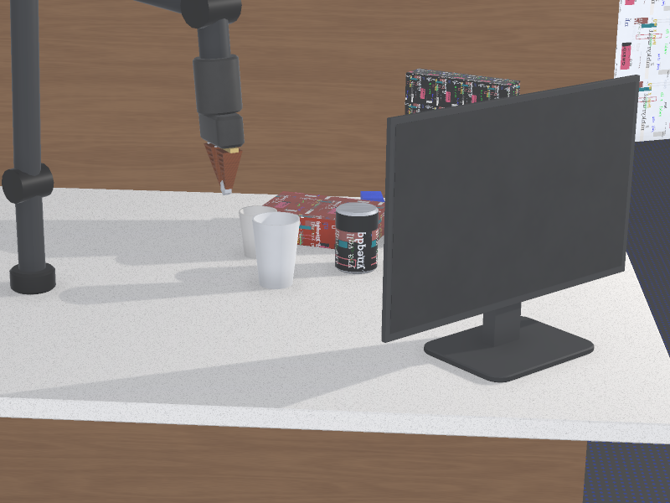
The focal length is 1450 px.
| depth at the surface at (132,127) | 10.1 ft |
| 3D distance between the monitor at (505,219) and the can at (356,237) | 1.5 ft |
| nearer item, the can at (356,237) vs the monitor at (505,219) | the monitor |
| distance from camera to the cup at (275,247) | 7.9 ft |
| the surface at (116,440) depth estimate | 10.9 ft |
